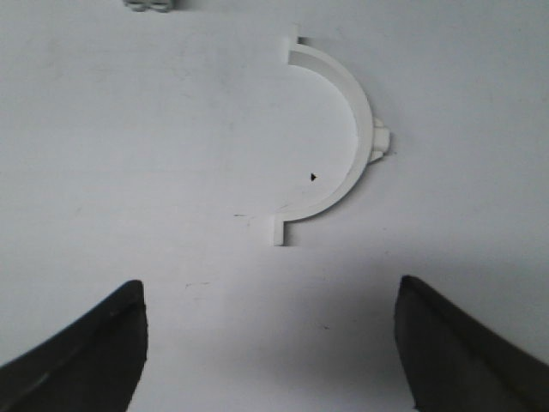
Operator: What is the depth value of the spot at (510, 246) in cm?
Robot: 29.6
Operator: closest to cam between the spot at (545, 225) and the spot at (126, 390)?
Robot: spot at (126, 390)
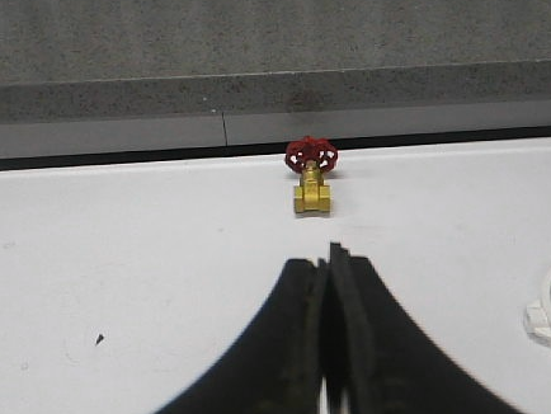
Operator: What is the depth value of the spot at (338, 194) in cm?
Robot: 59.0
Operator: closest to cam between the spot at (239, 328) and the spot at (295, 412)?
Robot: spot at (295, 412)
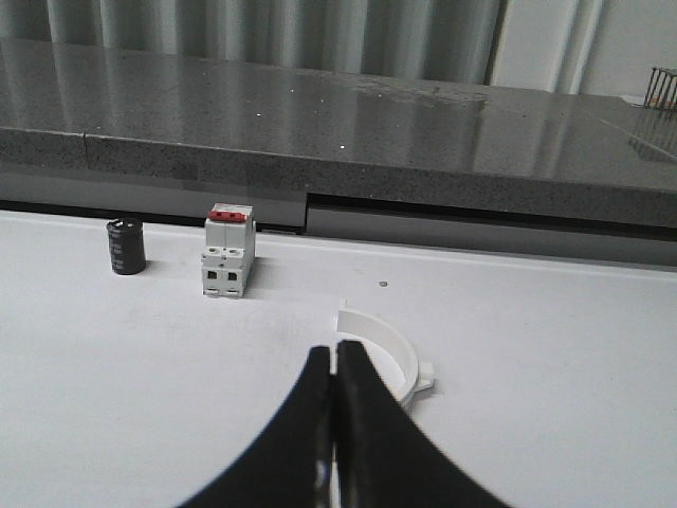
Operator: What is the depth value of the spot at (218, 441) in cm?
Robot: 32.6
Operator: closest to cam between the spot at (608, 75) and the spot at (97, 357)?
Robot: spot at (97, 357)
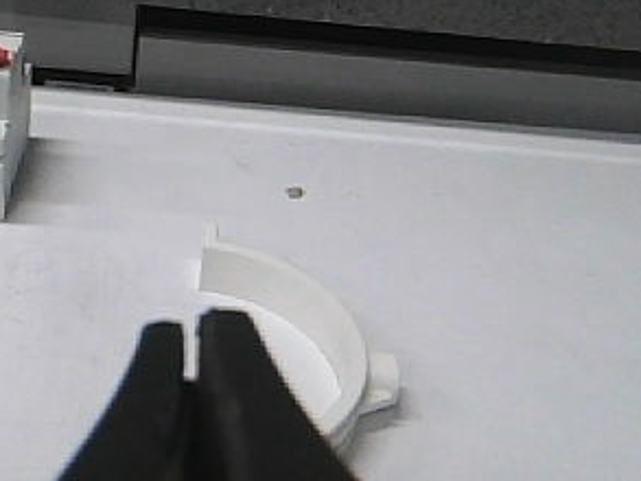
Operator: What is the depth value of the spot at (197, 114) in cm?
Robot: 57.2
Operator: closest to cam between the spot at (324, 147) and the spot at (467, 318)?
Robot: spot at (467, 318)
